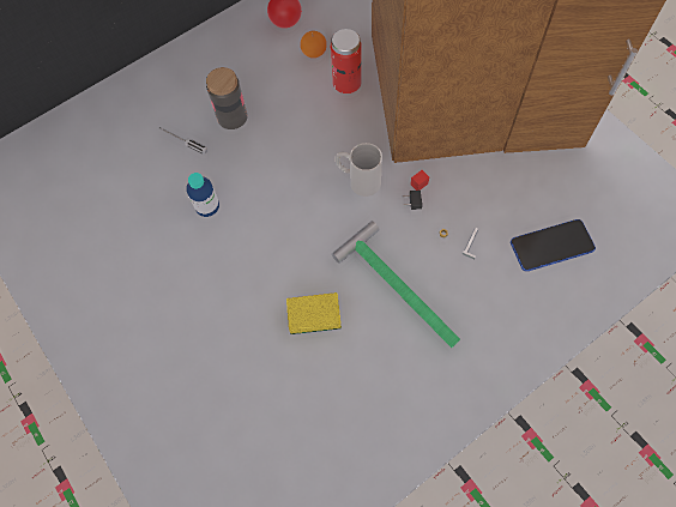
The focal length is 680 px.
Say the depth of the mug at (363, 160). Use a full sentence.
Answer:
The depth of the mug at (363, 160) is 1.45 m.
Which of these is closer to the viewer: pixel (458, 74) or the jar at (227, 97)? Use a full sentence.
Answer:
Of pixel (458, 74) and the jar at (227, 97), the camera is closer to pixel (458, 74).
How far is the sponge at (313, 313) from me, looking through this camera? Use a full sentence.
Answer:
The depth at the sponge at (313, 313) is 1.34 m.
